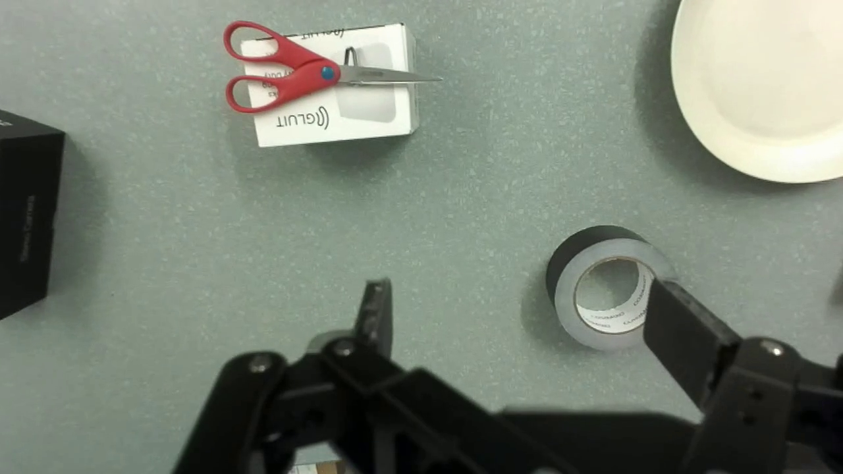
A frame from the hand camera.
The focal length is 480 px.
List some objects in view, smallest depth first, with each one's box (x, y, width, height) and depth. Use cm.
red scissors: [223, 20, 218, 93], 38.5 cm
white cardboard box: [241, 24, 178, 123], 40.2 cm
white plate: [671, 0, 172, 183], 45.2 cm
black box: [0, 110, 65, 209], 48.7 cm
roll of black tape: [546, 226, 130, 124], 49.0 cm

